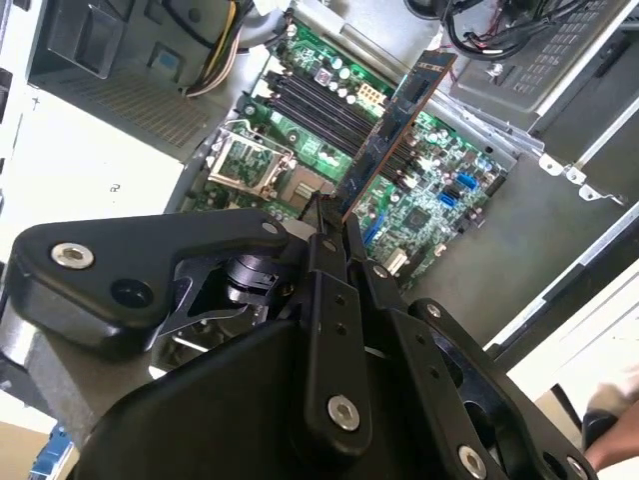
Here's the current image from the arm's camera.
Going straight from the ram at [393, 129] to the spot at [122, 185] covers six inches.
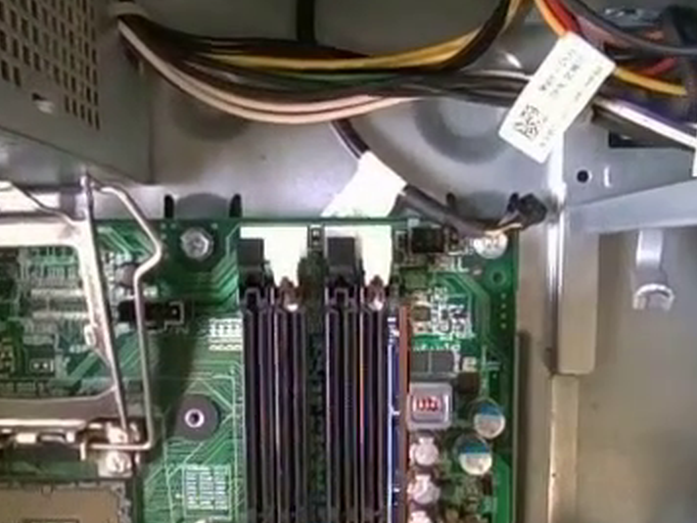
Going straight from the spot at [204, 153] to the ram at [400, 431] covers three inches.
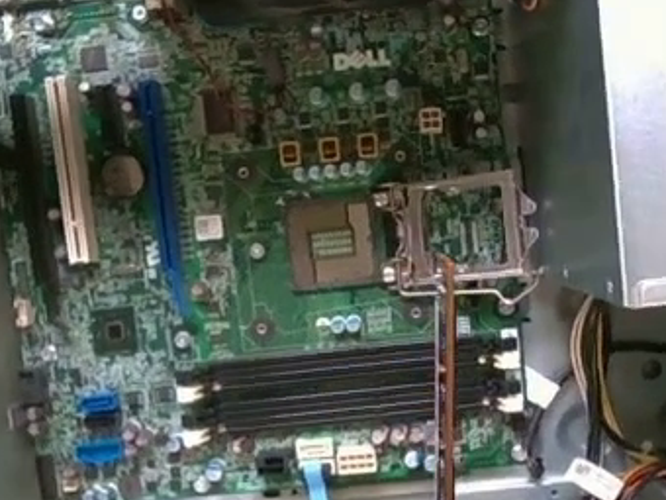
Going straight from the spot at [498, 273] to the open processor socket at [343, 240] covers three inches.
